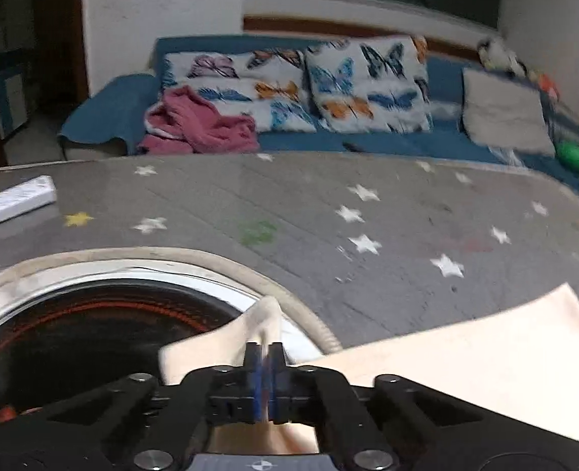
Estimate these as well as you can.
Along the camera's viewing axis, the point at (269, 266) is 27 cm out.
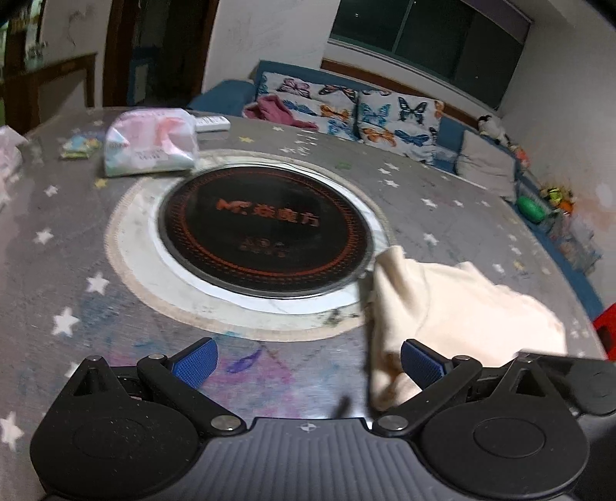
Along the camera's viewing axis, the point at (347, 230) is 32 cm out.
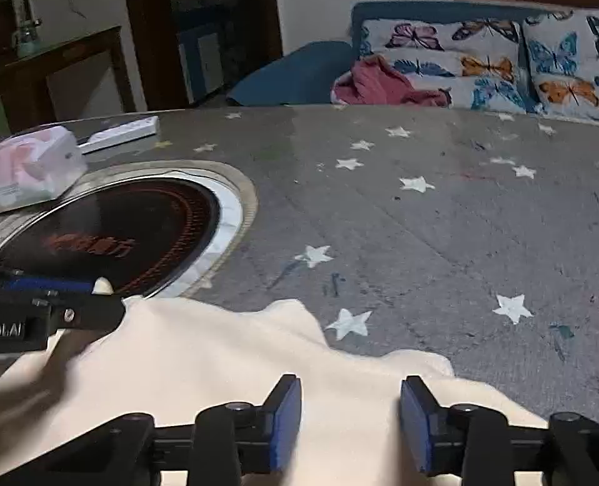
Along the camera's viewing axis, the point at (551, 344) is 20 cm out.
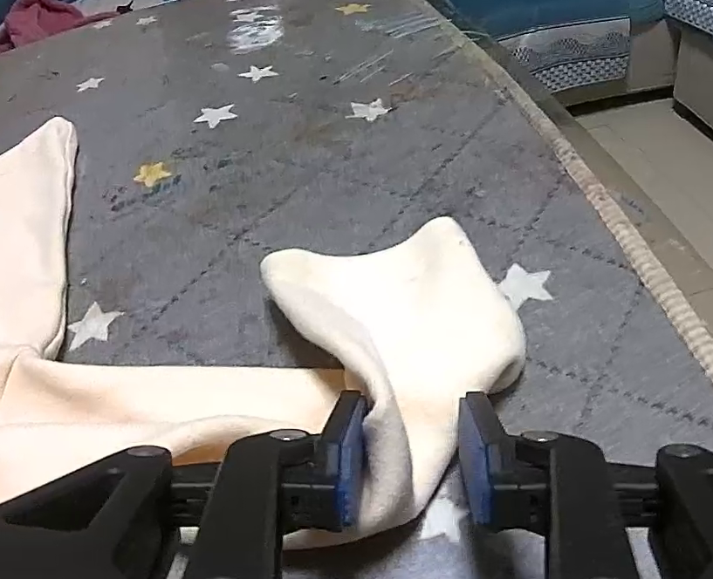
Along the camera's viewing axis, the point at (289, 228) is 26 cm out.
